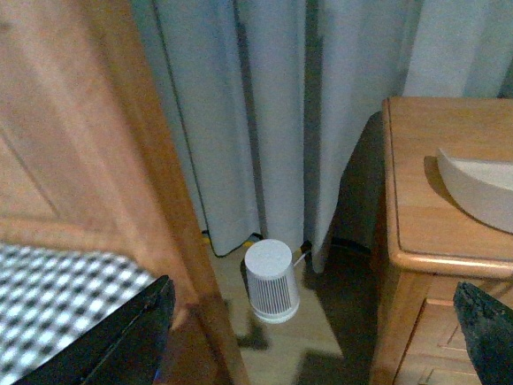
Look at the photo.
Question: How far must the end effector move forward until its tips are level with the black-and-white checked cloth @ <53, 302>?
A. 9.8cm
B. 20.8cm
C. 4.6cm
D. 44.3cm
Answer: B. 20.8cm

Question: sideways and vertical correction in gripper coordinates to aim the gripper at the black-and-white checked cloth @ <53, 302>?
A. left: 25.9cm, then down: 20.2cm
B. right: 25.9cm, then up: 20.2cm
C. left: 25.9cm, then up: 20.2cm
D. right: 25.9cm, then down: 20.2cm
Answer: A. left: 25.9cm, then down: 20.2cm

